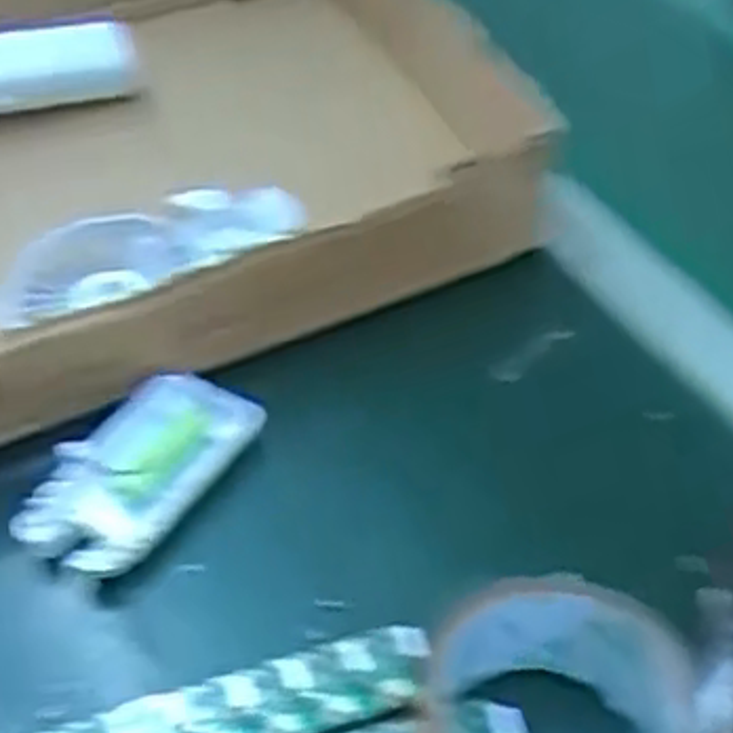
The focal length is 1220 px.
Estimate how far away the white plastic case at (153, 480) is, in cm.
47.5
